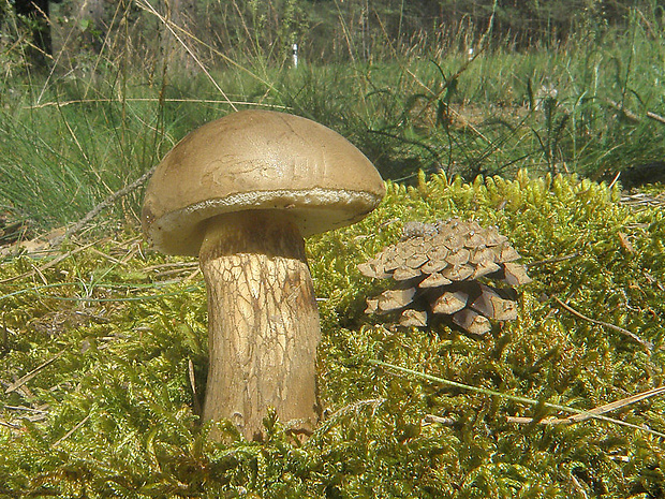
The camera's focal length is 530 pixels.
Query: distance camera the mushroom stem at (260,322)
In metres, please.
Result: 0.16 metres.
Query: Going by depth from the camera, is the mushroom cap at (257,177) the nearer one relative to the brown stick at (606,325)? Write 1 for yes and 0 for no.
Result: 1
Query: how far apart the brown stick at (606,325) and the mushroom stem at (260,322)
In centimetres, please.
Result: 12 centimetres.
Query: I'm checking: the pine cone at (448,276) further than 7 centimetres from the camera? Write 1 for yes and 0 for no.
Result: 1
